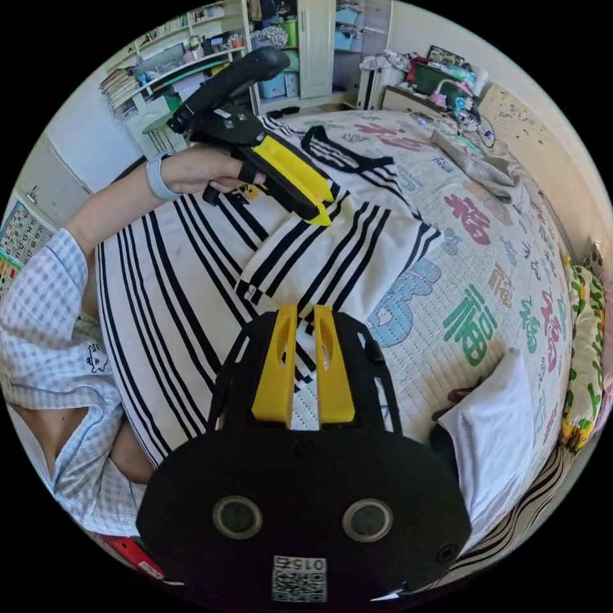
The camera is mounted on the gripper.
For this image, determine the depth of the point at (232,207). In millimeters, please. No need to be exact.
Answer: The depth is 242 mm.
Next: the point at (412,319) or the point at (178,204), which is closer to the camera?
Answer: I'd say the point at (412,319).
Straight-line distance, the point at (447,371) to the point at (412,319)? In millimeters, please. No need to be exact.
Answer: 86 mm
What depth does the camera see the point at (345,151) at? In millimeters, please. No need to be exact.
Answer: I'd estimate 265 mm.
